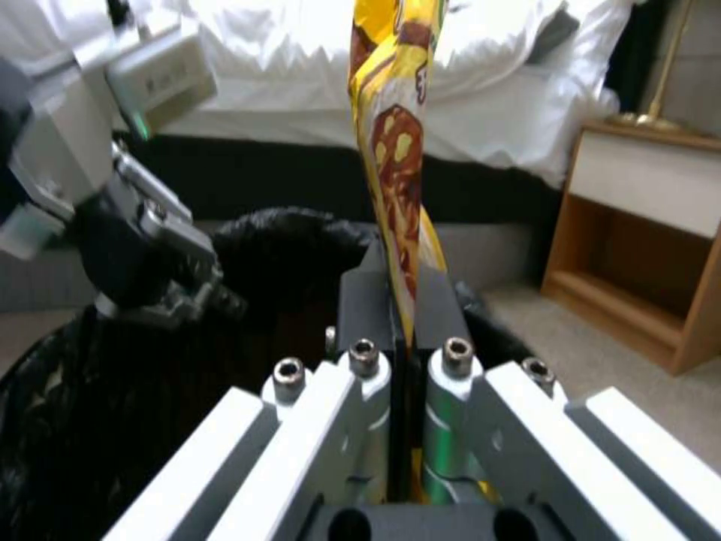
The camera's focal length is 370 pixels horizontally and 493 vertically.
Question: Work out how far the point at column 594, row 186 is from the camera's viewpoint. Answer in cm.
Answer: 105.5 centimetres.

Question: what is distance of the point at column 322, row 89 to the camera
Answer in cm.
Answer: Around 69.7 centimetres.

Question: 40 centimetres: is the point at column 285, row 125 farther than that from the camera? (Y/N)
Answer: Y.

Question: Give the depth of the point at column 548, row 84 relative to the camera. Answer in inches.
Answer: Maybe 40.3 inches.

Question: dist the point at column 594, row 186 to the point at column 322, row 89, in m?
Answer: ~0.837 metres

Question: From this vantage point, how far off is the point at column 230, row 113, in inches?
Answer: Roughly 25.5 inches from the viewpoint.

